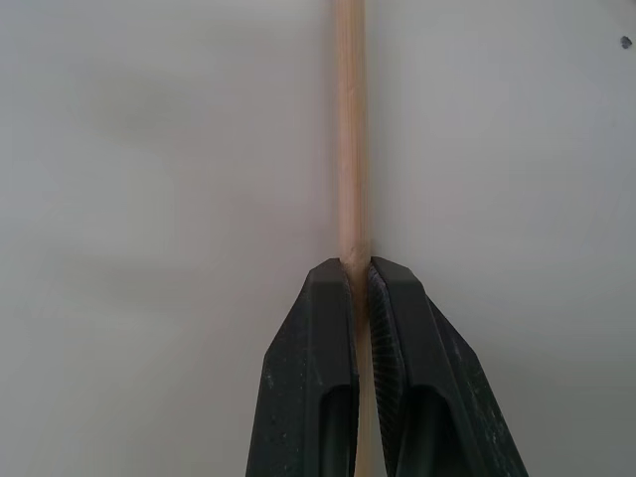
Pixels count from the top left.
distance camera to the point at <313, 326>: 3 inches
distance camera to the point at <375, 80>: 4 inches
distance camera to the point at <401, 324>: 3 inches
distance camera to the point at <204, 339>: 4 inches
